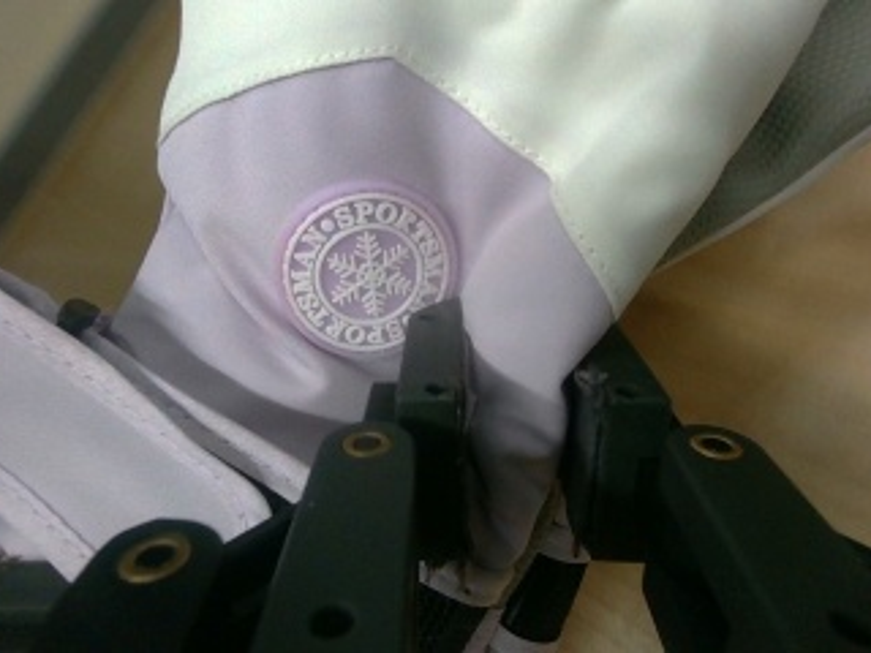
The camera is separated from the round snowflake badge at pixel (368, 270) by 9.2 centimetres.
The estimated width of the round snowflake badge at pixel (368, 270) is 2.6 centimetres.
